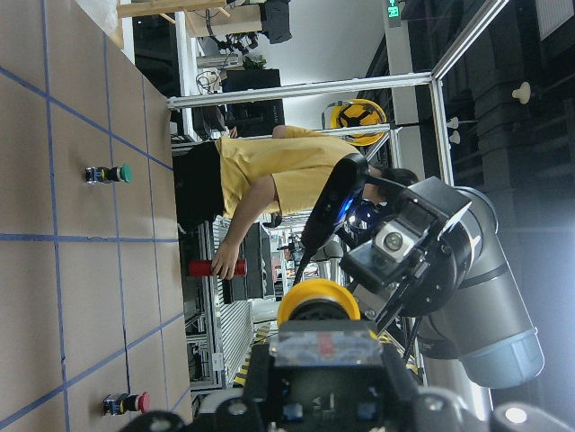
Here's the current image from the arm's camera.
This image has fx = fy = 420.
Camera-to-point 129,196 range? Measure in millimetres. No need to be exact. 1021 mm
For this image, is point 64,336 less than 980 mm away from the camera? Yes
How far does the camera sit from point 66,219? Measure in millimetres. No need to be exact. 728 mm
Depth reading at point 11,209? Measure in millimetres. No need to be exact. 587 mm
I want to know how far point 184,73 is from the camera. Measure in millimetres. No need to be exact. 2047 mm
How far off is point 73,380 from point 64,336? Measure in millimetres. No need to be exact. 79 mm
